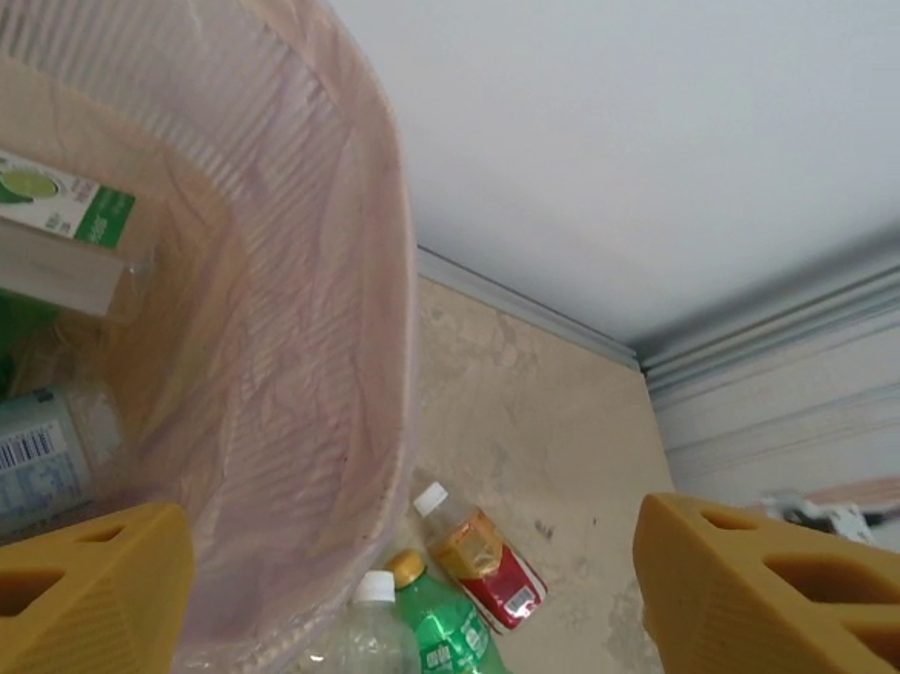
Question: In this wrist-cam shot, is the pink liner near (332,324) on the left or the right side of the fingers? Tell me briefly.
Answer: Left!

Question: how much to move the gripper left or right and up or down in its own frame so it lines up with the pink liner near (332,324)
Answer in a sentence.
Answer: You'd move 2.6cm to the left and 2.6cm down.

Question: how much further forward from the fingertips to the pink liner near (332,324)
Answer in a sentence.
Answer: That'd be 11.5cm.

